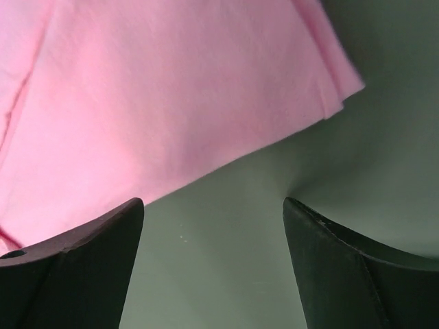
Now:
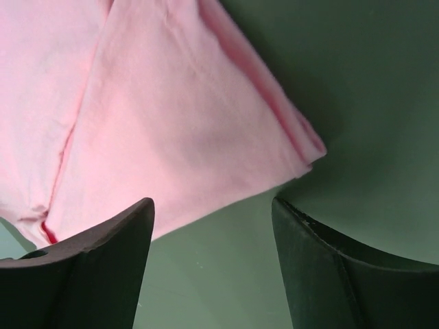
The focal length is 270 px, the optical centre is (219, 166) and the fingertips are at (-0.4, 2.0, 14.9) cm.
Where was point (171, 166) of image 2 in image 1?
[161, 119]
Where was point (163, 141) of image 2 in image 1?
[153, 88]
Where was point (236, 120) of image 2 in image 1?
[256, 51]
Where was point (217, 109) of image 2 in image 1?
[233, 38]
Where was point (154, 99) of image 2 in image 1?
[147, 31]
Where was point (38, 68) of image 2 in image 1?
out of view
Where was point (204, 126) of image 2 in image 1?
[211, 63]
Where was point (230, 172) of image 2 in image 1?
[240, 120]
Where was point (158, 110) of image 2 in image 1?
[150, 47]
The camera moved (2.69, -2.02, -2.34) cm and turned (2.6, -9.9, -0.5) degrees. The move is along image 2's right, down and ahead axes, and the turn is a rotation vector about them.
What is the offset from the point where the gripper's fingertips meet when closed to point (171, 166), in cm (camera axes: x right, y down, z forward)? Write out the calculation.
Same point in image 1: (161, 119)
Lens distortion: small
Corrected for the turn = (161, 119) rotated by (-2.6, 9.9, 0.5) degrees = (209, 132)
Shift in x = 209 − 171 = 38 px
Pixels from centre = 209 − 219 = -10 px
Depth = (focal length × move right − pixels from centre × move ahead) / shift = (270 × 2.69 − (-10) × (-2.34)) / 38 = (726.3 − 23.4) / 38 = 702.9 / 38 = 18.5 cm
Right of the camera = (x − centre x) × depth / focal length = (171 − 219) × 18.5 / 270 = -3.3 cm
Down from the camera = (y − centre y) × depth / focal length = (166 − 166) × 18.5 / 270 = 0.0 cm
From the fingertips = (right, down, depth) − fingertips = (-3.3, 0.0, 18.5) − (-0.4, 2.0, 14.9) = (-2.9, -2.0, 3.6) cm
Between the fingers? no
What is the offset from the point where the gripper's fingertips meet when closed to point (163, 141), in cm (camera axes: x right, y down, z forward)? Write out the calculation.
Same point in image 1: (153, 88)
Lens distortion: small
Corrected for the turn = (153, 88) rotated by (-2.6, 9.9, 0.5) degrees = (202, 103)
Shift in x = 202 − 163 = 39 px
Pixels from centre = 202 − 219 = -17 px
Depth = (focal length × move right − pixels from centre × move ahead) / shift = (270 × 2.69 − (-17) × (-2.34)) / 39 = (726.3 − 39.78) / 39 = 686.52 / 39 = 17.6 cm
Right of the camera = (x − centre x) × depth / focal length = (163 − 219) × 17.6 / 270 = -3.7 cm
Down from the camera = (y − centre y) × depth / focal length = (141 − 166) × 17.6 / 270 = -1.6 cm
From the fingertips = (right, down, depth) − fingertips = (-3.7, -1.6, 17.6) − (-0.4, 2.0, 14.9) = (-3.3, -3.6, 2.7) cm
Between the fingers? no
